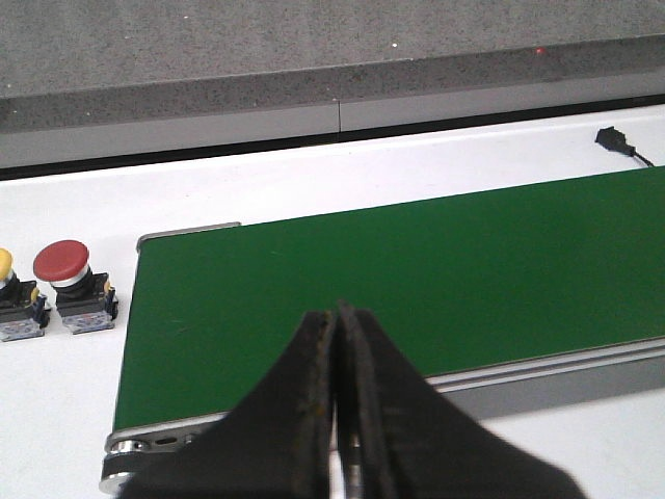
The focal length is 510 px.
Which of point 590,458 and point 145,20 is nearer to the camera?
point 590,458

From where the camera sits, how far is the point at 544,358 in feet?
1.01

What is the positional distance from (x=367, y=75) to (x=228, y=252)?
25.6cm

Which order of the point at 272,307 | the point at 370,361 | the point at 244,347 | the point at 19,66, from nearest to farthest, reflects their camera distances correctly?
the point at 370,361, the point at 244,347, the point at 272,307, the point at 19,66

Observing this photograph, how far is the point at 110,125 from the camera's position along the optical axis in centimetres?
53.4

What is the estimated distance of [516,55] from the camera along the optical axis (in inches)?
21.10

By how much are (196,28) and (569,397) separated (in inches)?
20.59

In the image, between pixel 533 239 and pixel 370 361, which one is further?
pixel 533 239

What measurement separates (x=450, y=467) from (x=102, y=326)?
411 millimetres

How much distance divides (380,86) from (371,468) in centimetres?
50.7

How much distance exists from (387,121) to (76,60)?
13.35 inches

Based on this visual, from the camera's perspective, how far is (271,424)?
7.0 centimetres

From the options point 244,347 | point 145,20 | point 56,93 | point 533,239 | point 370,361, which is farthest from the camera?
point 145,20

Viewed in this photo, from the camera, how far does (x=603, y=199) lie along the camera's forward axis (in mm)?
401

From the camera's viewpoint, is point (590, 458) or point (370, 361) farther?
point (590, 458)

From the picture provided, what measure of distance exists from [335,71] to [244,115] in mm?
108

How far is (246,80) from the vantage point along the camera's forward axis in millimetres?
514

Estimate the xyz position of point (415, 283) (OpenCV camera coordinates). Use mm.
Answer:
(56, 39, 350)

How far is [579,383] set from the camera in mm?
327

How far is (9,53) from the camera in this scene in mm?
559

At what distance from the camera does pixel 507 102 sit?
59.0cm

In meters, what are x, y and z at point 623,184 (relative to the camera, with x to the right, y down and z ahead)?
(0.233, -0.034, 0.411)

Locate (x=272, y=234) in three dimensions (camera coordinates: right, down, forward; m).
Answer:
(-0.046, 0.006, 0.390)
